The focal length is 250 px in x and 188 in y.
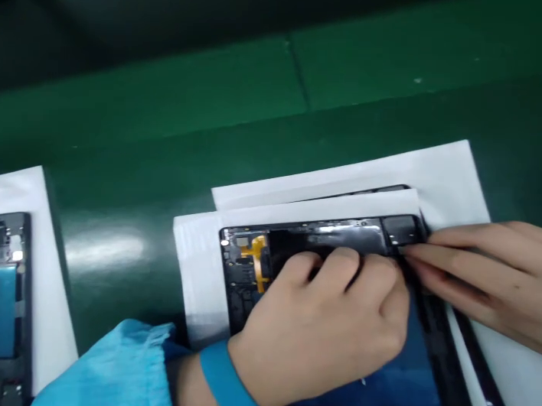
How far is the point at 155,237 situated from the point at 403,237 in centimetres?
20.9

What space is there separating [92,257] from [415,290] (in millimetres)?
277

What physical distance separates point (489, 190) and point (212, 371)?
28.7 centimetres

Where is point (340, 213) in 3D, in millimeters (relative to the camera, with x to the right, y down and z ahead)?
(55, 11, 216)

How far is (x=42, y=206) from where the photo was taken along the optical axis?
0.210 meters

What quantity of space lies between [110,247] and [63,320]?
0.094m

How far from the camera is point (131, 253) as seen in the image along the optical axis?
212 mm

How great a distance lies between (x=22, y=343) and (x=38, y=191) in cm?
19.0

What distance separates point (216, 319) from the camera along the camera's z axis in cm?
19.7

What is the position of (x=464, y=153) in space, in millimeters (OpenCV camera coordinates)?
(137, -48, 208)

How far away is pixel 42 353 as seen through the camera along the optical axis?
0.189m

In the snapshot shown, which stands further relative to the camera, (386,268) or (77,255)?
(77,255)

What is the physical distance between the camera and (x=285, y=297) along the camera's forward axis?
0.523 ft

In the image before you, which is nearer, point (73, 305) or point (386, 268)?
point (386, 268)

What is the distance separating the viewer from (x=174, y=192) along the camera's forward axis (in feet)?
0.733

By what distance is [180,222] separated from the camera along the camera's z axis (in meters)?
0.214

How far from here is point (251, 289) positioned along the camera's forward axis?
20.2cm

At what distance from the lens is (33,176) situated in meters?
0.215

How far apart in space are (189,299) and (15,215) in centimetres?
21.1

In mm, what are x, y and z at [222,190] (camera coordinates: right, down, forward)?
(-44, -15, 218)
